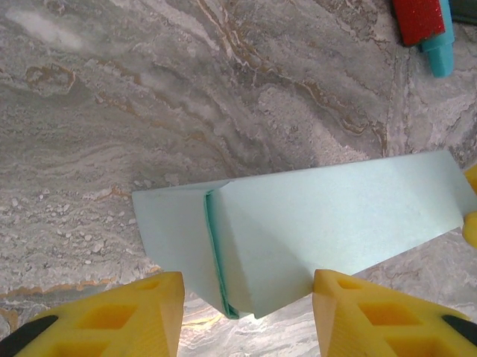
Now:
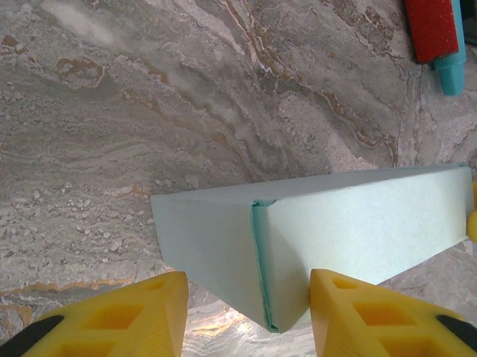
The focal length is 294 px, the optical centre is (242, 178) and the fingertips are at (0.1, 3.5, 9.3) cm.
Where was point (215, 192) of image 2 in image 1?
[189, 186]
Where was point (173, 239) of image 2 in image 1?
[151, 239]
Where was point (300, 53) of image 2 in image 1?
[278, 45]
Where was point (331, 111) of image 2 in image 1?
[313, 101]
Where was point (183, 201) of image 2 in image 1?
[155, 195]
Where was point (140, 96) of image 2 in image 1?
[113, 99]
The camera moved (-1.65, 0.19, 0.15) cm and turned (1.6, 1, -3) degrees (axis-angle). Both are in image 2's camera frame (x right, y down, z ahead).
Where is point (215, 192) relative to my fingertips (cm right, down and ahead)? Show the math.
Match in image 1: (189, 186)
Lens distortion: small
With the camera's turn undone = (189, 186) rotated by (-1.6, -1, 3) degrees = (183, 191)
Parallax in x = 183 − 215 = -32 px
Pixels from centre = 183 − 242 = -59 px
Depth = (focal length × move right − pixels from centre × move ahead) / parallax = (294 × (-1.65) − (-59) × 0.15) / (-32) = (-485.1 − (-8.85)) / (-32) = -476.25 / (-32) = 14.9 cm
Right of the camera = (x − centre x) × depth / focal length = (215 − 242) × 14.9 / 294 = -1.4 cm
Down from the camera = (y − centre y) × depth / focal length = (192 − 178) × 14.9 / 294 = 0.7 cm
From the fingertips = (right, down, depth) − fingertips = (-1.4, 0.7, 14.9) − (0.1, 3.5, 9.3) = (-1.5, -2.8, 5.6) cm
Between the fingers? no
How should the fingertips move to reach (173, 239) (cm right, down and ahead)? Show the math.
Match in image 1: (151, 239)
Lens distortion: small
With the camera's turn undone = (151, 239) rotated by (-1.6, -1, 3) degrees = (141, 243)
Parallax in x = 141 − 173 = -32 px
Pixels from centre = 141 − 242 = -101 px
Depth = (focal length × move right − pixels from centre × move ahead) / parallax = (294 × (-1.65) − (-101) × 0.15) / (-32) = (-485.1 − (-15.15)) / (-32) = -469.95 / (-32) = 14.7 cm
Right of the camera = (x − centre x) × depth / focal length = (173 − 242) × 14.7 / 294 = -3.4 cm
Down from the camera = (y − centre y) × depth / focal length = (239 − 178) × 14.7 / 294 = 3.0 cm
From the fingertips = (right, down, depth) − fingertips = (-3.4, 3.0, 14.7) − (0.1, 3.5, 9.3) = (-3.5, -0.5, 5.4) cm
Between the fingers? no
